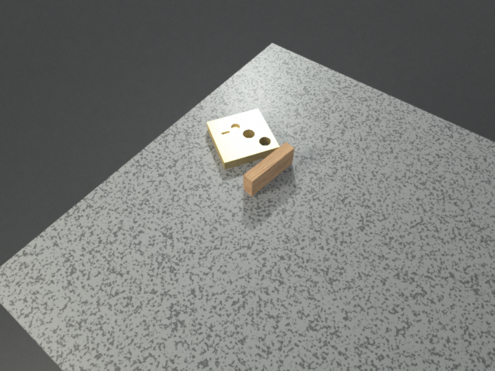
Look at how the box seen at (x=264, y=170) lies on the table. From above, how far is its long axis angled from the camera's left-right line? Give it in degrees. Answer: around 44°
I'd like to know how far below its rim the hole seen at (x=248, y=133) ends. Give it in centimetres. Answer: around 3 cm
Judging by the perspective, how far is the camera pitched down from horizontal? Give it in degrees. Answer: around 55°
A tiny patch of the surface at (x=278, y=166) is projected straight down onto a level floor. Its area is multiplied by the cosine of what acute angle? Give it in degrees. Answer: around 89°
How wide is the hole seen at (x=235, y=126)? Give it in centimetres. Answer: around 3 cm
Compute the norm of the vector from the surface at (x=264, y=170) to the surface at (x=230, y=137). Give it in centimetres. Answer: around 18 cm
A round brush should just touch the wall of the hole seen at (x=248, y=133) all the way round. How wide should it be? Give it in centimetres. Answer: around 4 cm
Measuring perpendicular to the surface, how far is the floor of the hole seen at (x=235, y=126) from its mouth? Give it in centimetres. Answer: around 1 cm
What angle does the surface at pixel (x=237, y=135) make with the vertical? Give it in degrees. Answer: around 90°
